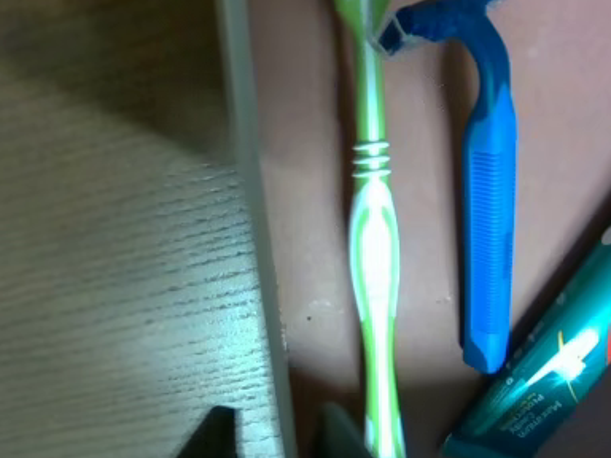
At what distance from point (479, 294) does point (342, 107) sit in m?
0.069

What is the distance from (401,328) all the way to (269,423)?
5.6cm

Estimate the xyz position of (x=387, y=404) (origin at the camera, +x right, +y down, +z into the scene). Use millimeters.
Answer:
(24, 53, 156)

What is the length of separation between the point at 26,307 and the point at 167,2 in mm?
98

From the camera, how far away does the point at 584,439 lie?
194 millimetres

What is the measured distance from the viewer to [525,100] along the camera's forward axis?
5.80 inches

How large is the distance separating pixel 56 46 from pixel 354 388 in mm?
136

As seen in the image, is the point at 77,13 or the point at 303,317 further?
the point at 303,317

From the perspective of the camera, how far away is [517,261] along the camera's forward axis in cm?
16.4

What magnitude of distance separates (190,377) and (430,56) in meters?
0.120

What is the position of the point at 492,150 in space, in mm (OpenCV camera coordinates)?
(49, -21, 140)

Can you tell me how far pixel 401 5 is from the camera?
0.134 m

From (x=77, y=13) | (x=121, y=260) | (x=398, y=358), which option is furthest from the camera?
(x=398, y=358)

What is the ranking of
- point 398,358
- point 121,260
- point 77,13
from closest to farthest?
1. point 77,13
2. point 121,260
3. point 398,358

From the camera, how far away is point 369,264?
0.145m

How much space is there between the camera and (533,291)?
169 millimetres

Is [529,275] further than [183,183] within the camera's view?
Yes

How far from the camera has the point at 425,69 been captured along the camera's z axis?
0.462 feet

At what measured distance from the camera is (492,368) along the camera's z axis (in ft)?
0.551

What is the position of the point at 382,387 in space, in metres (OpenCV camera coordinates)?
(0.023, 0.047, 0.155)

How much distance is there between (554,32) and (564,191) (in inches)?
1.77

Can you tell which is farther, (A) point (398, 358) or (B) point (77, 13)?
(A) point (398, 358)

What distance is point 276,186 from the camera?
146 millimetres
